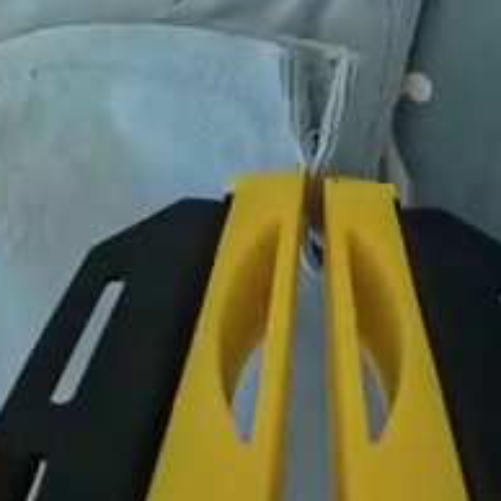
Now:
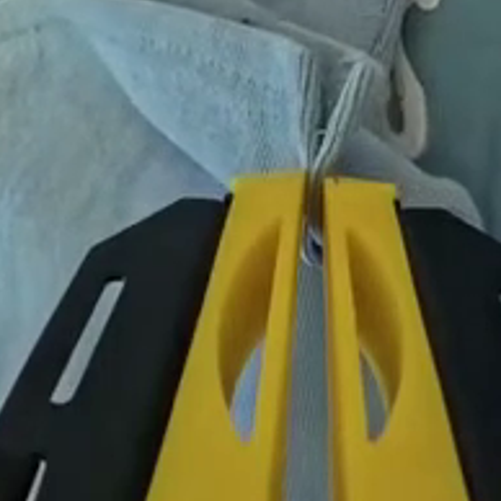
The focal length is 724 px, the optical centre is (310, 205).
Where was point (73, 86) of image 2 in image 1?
[66, 140]
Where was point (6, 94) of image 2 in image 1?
out of view
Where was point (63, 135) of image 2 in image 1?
[55, 189]
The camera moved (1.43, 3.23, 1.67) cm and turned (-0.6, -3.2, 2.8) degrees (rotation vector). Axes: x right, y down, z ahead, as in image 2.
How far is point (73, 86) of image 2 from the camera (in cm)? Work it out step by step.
Match in image 1: (66, 140)
Lens distortion: too large to triangulate
Depth ≈ 40.1 cm
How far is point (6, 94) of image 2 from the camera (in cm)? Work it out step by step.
Match in image 1: out of view, so can't triangulate
Depth ≈ 43.6 cm
